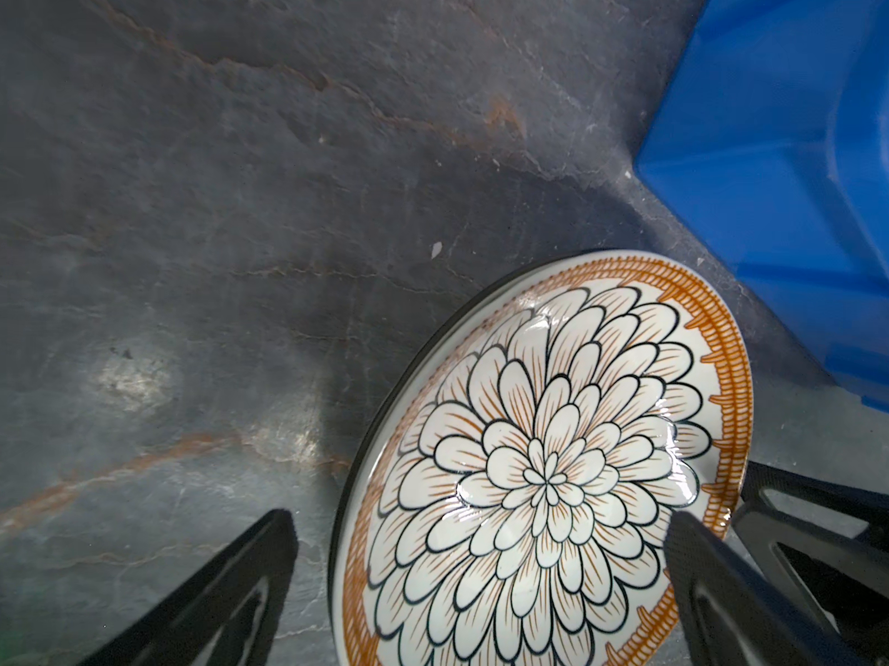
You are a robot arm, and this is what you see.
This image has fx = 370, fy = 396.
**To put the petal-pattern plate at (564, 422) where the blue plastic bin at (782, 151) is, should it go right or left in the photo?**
right

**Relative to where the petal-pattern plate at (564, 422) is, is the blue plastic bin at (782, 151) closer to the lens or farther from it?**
closer

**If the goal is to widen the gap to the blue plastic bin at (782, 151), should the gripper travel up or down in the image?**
down

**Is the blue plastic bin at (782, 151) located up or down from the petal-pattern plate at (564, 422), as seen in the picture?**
up

